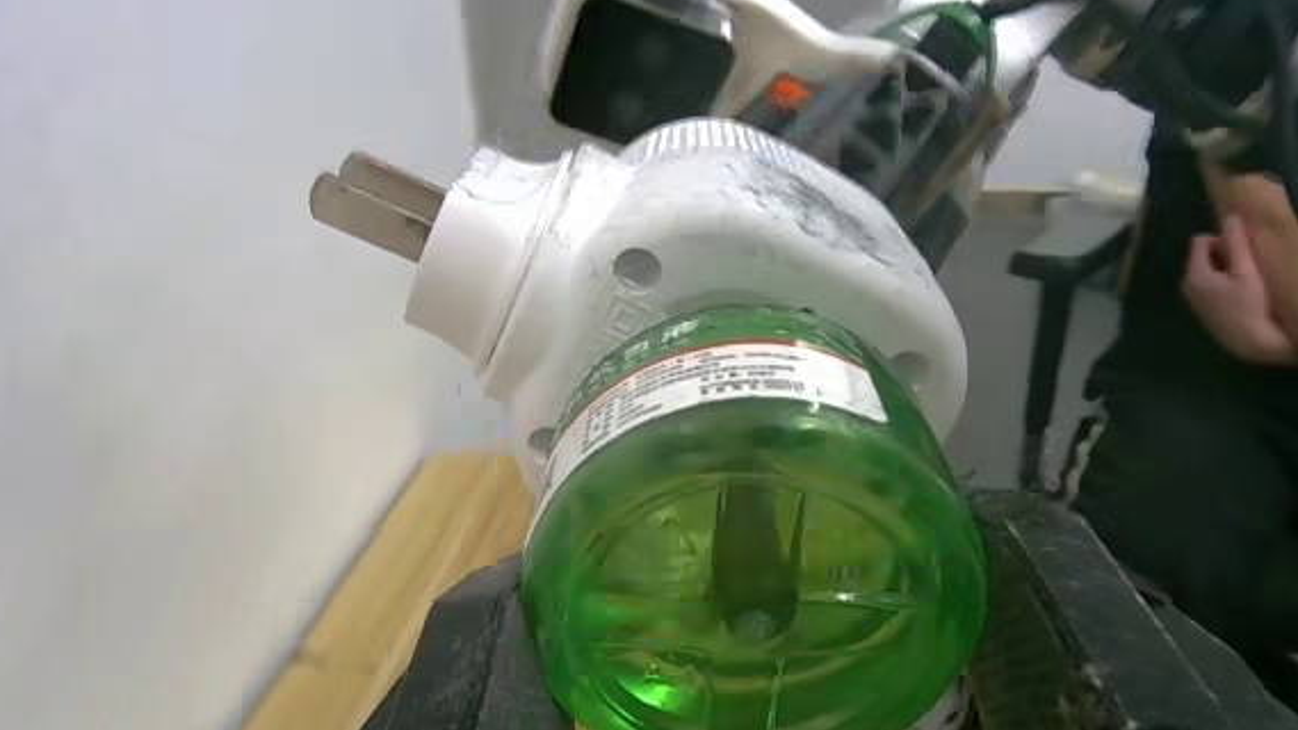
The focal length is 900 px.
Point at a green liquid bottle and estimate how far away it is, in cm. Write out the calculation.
Location: (753, 571)
Edges: (528, 615), (950, 475)
Span in the image = sqrt((950 - 528)^2 + (615 - 475)^2) = 445 px
Actual span: about 4.0 cm
Depth = focal length * actual span / span in the image = 900 * 4.0 / 445 = 8.1 cm
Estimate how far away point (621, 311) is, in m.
0.105
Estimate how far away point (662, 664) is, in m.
0.089
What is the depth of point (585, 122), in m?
0.200
